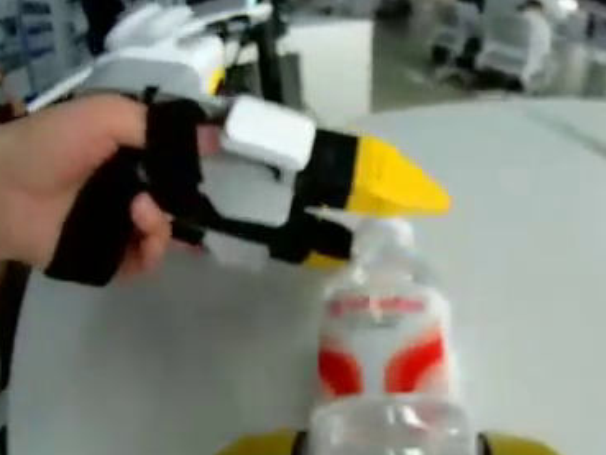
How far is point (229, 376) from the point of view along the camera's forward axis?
0.544 ft

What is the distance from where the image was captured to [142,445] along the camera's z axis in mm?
139

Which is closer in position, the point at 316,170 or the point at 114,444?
the point at 316,170

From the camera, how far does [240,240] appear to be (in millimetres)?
177

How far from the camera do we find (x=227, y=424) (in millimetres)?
145

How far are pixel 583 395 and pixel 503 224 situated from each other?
143mm

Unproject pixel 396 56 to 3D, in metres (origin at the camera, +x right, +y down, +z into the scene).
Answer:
(0.971, -2.043, 3.664)

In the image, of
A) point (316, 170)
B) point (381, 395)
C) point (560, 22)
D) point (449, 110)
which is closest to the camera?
point (381, 395)

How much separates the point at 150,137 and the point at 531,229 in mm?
251

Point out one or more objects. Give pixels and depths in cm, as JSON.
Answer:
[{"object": "bottle", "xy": [385, 422], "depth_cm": 8.2}]

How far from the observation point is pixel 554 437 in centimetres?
10.7

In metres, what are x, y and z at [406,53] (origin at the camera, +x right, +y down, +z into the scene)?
(1.089, -2.109, 3.661)

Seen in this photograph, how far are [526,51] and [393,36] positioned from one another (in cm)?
228.4

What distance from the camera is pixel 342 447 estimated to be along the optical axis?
7.8 centimetres

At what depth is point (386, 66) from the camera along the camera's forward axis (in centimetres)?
347.5

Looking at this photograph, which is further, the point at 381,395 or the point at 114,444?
the point at 114,444

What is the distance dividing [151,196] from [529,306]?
204mm

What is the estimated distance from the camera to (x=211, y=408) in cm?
15.3
